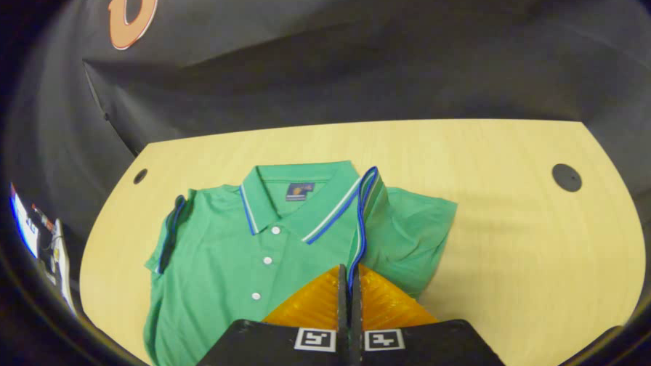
- deeper of the point at (x=341, y=72) and the point at (x=527, y=194): the point at (x=341, y=72)
- deeper of the point at (x=456, y=7) and the point at (x=342, y=74): the point at (x=342, y=74)
- deeper of the point at (x=384, y=157) and the point at (x=373, y=213): the point at (x=384, y=157)
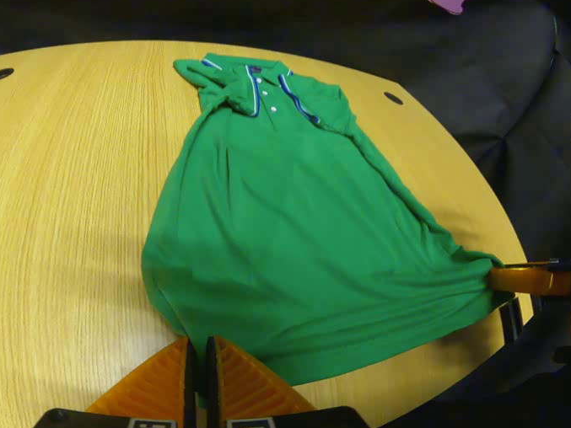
- deeper of the point at (x=358, y=163) and the point at (x=207, y=340): the point at (x=358, y=163)
- deeper of the point at (x=139, y=163) and the point at (x=265, y=110): the point at (x=265, y=110)
- deeper of the point at (x=181, y=329) and the point at (x=390, y=186): the point at (x=390, y=186)
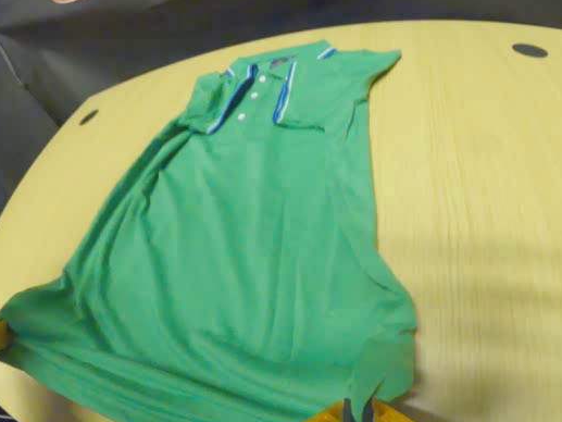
- deeper of the point at (x=257, y=209) and the point at (x=321, y=392): the point at (x=257, y=209)
- deeper of the point at (x=116, y=169) and the point at (x=521, y=271): the point at (x=116, y=169)
- deeper of the point at (x=429, y=16) and the point at (x=199, y=40): the point at (x=199, y=40)
